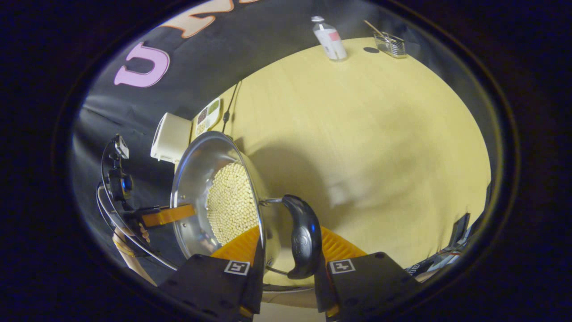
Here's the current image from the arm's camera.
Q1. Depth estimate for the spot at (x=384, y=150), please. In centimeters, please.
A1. Approx. 22.4 centimeters

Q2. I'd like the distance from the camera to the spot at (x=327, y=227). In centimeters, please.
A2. Approx. 24.3 centimeters

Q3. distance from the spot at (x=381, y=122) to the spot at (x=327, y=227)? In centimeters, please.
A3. Approx. 26.0 centimeters

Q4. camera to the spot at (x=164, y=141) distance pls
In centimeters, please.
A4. Approx. 41.9 centimeters

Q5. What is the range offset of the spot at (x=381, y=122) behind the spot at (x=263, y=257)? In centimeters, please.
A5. Approx. 14.9 centimeters

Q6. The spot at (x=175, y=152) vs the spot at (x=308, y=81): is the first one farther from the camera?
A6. Yep

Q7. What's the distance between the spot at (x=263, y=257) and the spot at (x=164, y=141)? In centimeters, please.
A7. Approx. 60.7 centimeters

